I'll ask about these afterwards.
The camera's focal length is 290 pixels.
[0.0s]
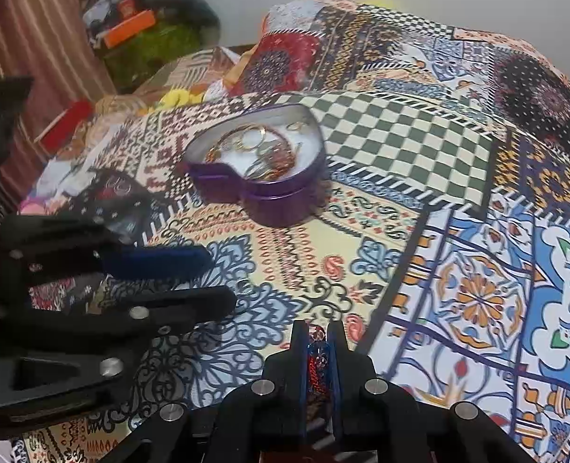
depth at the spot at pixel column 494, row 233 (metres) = 0.156
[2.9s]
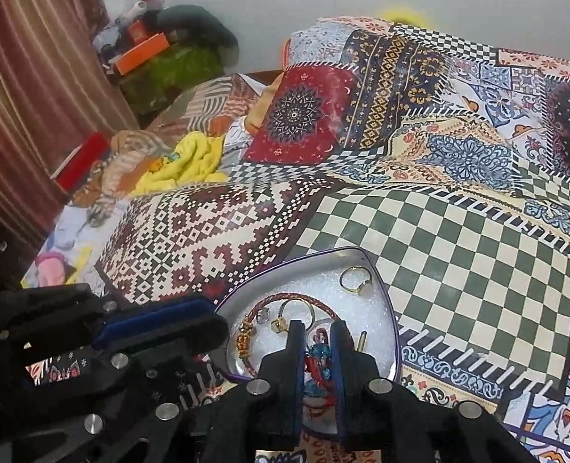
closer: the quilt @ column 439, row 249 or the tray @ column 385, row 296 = tray
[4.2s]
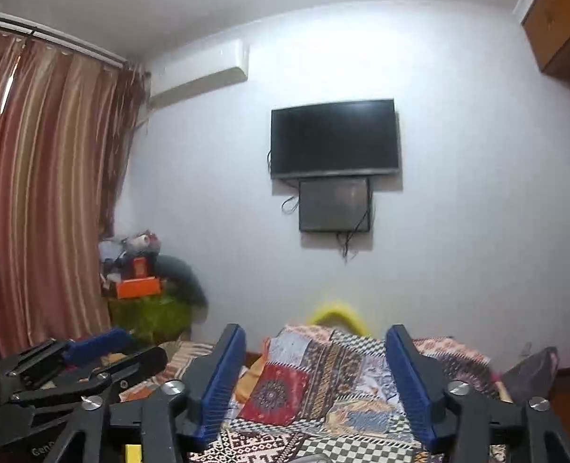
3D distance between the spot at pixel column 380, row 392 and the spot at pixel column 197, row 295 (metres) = 1.453
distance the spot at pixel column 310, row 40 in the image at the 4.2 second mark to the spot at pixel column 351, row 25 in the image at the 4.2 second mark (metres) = 0.298
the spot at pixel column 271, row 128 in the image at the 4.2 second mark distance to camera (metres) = 1.687
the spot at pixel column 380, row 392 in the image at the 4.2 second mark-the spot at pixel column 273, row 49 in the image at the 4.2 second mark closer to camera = spot at pixel column 380, row 392 in the image at the 4.2 second mark
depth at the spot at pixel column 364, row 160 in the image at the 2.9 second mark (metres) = 0.360
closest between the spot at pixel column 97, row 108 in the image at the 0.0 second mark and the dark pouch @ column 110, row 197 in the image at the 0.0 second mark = dark pouch @ column 110, row 197 in the image at the 0.0 second mark
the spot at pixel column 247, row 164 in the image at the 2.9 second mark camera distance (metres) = 0.489
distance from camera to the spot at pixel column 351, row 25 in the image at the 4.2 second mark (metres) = 1.560
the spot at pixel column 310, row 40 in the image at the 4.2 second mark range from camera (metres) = 1.659
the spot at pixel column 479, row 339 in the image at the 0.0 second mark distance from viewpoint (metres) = 0.119
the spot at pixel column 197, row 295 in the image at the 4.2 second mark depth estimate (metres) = 1.863
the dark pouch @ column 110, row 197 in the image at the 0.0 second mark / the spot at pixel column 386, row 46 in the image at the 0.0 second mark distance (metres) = 0.514
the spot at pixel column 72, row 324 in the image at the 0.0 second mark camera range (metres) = 0.080
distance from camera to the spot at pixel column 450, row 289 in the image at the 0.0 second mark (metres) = 0.138
